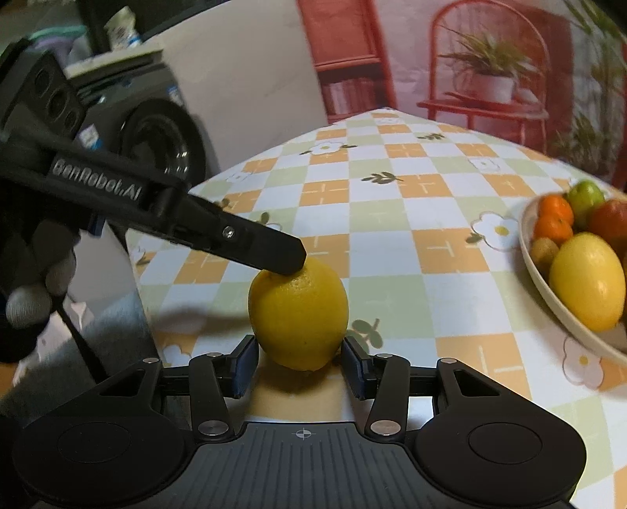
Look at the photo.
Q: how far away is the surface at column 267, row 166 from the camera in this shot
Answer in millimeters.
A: Close to 418 millimeters.
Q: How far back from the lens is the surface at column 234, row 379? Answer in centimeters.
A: The camera is 9.6 centimeters from the surface at column 234, row 379.
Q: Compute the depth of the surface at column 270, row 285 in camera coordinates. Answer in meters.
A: Close to 0.128 meters.
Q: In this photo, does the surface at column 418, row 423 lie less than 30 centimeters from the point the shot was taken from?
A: yes
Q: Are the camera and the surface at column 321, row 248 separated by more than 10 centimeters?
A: yes
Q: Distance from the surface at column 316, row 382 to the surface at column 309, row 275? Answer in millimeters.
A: Best guess: 72 millimeters.
